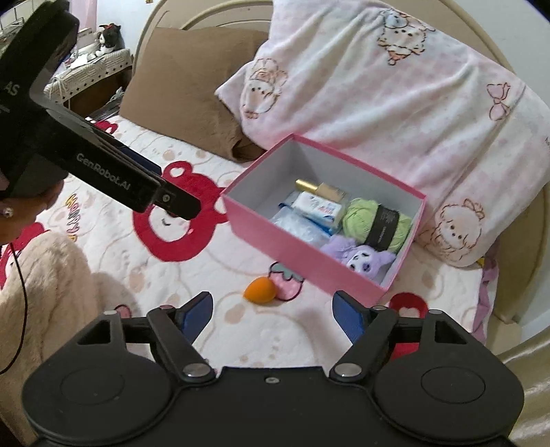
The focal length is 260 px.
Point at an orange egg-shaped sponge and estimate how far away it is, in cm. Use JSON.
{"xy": [259, 290], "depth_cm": 39.0}
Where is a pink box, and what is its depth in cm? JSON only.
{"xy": [275, 240], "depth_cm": 39.1}
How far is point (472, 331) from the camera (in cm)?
33.7
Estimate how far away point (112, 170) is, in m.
0.112
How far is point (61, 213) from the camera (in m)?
0.512
